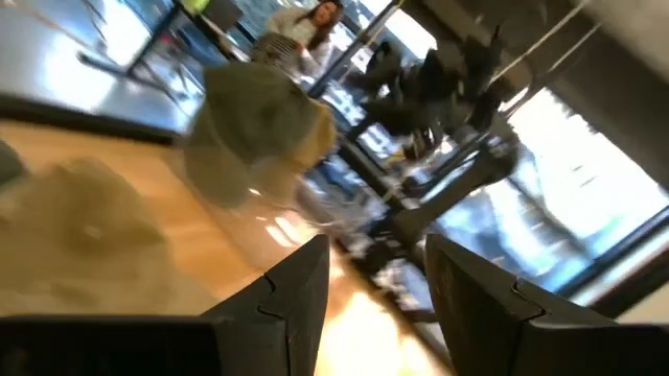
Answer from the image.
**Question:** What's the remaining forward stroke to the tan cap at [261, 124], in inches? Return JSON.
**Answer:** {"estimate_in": 14.5}

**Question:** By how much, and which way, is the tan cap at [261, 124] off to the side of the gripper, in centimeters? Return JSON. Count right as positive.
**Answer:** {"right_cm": -11.5}

